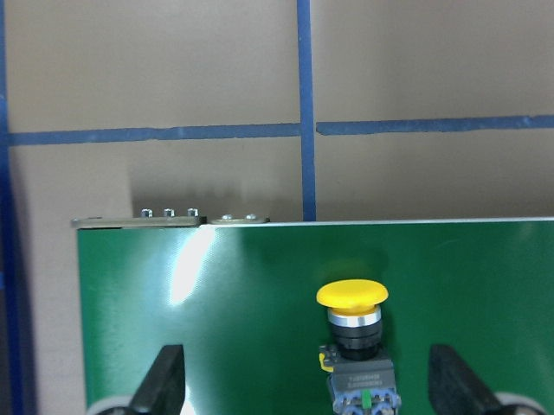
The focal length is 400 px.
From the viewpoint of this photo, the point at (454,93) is 30.7 cm away.
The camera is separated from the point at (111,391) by 24.8 cm.
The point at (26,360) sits 31.9 cm from the camera.
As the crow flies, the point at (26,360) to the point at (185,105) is 24.0 cm.
